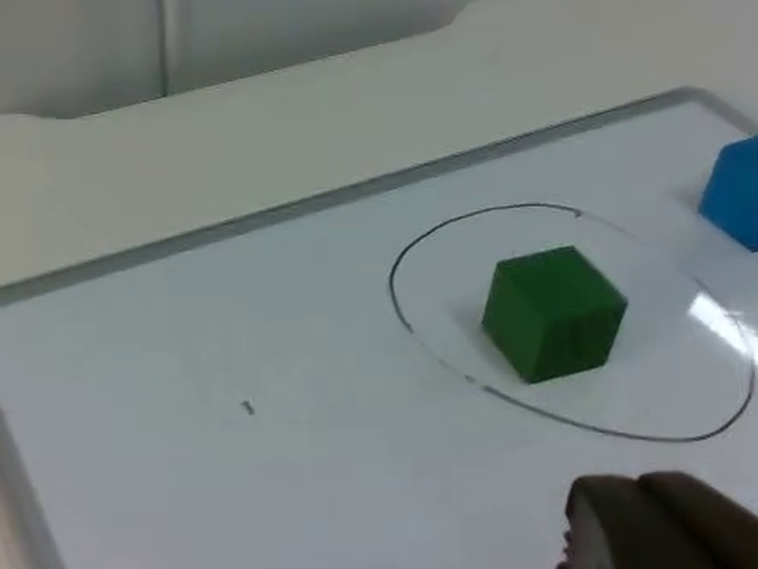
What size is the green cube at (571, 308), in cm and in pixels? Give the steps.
Physical size: about 7.6 cm
Edge pixels: (485, 329), (623, 297)
Size in the image = sqrt((623 - 485)^2 + (329 - 297)^2) = 142 px
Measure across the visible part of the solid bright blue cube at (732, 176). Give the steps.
Physical size: about 5.8 cm
Edge pixels: (732, 143), (732, 235)
Size in the image = 235 - 143 = 92 px
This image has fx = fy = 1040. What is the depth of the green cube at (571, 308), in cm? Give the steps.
Distance from the camera = focal length * physical size / size in the image = 1040 * 7.6 / 142 = 55.7 cm
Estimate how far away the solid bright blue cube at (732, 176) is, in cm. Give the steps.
Distance from the camera = focal length * physical size / size in the image = 1040 * 5.8 / 92 = 65.6 cm
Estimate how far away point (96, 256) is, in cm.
65.9
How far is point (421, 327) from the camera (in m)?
0.602
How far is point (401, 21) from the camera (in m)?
0.921
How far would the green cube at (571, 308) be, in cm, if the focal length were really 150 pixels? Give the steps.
Distance from the camera = focal length * physical size / size in the image = 150 * 7.6 / 142 = 8.0 cm
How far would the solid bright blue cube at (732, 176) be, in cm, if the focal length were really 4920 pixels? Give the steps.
Distance from the camera = focal length * physical size / size in the image = 4920 * 5.8 / 92 = 310.2 cm
